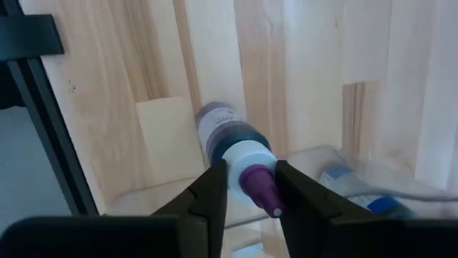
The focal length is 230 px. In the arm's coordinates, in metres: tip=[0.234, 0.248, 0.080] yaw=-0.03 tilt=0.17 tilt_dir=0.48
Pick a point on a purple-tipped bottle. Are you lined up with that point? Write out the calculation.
Purple-tipped bottle: at (232, 146)
Going straight down, the gripper lands at: (251, 169)
Offset right in the image ≈ -0.007 m
Offset up in the image ≈ 0.010 m
Image right, in the arm's axes = (cos(yaw), sin(yaw)) = (cos(-0.03), sin(-0.03)) = (1.000, -0.030)
Image up, in the arm's axes = (-sin(yaw), cos(yaw)) = (0.030, 1.000)
Move = offset right × image right + offset up × image up = -0.007 × (1.000, -0.030) + 0.010 × (0.030, 1.000) = (-0.007, 0.010) m
Target = tip + move = (0.234, 0.248) + (-0.007, 0.010) = (0.227, 0.258) m
Distance to move = √((-0.007)² + 0.010²) = 0.012 m
Lined up (within 0.02 m)? 0.012 < 0.02, so yes
